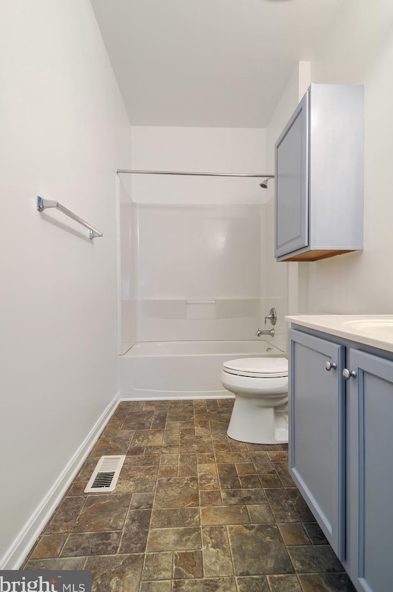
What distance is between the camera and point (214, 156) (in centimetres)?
328

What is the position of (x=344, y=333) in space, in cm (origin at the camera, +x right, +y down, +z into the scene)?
(40, 10, 83)

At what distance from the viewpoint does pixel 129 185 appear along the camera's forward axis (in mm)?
3078

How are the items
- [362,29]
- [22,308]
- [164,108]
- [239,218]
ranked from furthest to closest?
[239,218]
[164,108]
[362,29]
[22,308]

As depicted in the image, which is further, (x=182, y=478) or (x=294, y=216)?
(x=294, y=216)

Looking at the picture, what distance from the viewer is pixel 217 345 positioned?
3190 millimetres

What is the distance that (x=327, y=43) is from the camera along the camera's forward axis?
1931mm

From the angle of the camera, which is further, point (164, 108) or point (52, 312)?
point (164, 108)

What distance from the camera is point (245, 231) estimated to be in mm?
3403

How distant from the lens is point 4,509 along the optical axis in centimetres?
92

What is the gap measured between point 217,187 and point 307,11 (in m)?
1.67

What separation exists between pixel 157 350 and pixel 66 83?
237cm

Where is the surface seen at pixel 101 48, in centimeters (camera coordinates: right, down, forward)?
(-62, -162, 202)

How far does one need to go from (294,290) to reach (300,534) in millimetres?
1590

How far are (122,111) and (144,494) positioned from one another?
2863mm

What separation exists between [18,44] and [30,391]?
1156 mm

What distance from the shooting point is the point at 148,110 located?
2.89 m

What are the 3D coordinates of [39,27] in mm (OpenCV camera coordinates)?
(-587, -1003, 1153)

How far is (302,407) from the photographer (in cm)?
113

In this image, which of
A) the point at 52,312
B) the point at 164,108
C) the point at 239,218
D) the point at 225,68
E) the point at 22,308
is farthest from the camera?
the point at 239,218

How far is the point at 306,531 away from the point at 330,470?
42 cm

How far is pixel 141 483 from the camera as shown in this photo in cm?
141

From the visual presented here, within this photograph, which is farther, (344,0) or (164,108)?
(164,108)
